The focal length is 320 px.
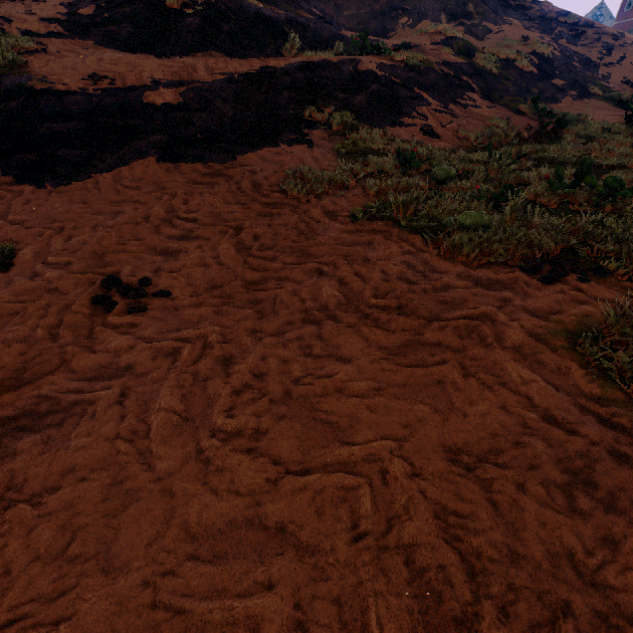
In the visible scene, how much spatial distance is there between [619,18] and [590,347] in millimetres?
54592

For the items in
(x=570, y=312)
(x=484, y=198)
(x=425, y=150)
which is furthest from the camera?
(x=425, y=150)

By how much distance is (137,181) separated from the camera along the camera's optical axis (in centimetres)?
469

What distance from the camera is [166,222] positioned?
12.5 feet

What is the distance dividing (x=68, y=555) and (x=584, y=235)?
436cm

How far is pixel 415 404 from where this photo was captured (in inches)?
66.6

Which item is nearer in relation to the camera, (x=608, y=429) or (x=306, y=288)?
(x=608, y=429)

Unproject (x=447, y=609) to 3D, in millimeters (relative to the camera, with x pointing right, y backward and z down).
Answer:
(428, -1045, 955)

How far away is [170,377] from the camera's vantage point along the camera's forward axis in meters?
1.91

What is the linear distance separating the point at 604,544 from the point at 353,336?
146cm

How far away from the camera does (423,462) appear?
143cm

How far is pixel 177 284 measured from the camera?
2.77 meters

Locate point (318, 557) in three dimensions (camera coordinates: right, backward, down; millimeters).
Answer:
(5, -1175, 880)

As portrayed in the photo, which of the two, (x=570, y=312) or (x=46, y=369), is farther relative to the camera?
(x=570, y=312)

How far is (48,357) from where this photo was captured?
2.11 m

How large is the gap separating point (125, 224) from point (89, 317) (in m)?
1.73

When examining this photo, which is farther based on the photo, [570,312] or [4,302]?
[4,302]

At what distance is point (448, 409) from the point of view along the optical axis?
1.67m

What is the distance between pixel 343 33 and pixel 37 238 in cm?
1162

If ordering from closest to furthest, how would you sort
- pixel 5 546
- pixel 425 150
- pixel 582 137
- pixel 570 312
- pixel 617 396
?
pixel 5 546 → pixel 617 396 → pixel 570 312 → pixel 425 150 → pixel 582 137

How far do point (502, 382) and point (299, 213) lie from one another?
3.15m

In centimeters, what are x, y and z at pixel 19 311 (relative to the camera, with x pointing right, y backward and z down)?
(-233, -253, -4)

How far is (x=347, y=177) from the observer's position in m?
4.81
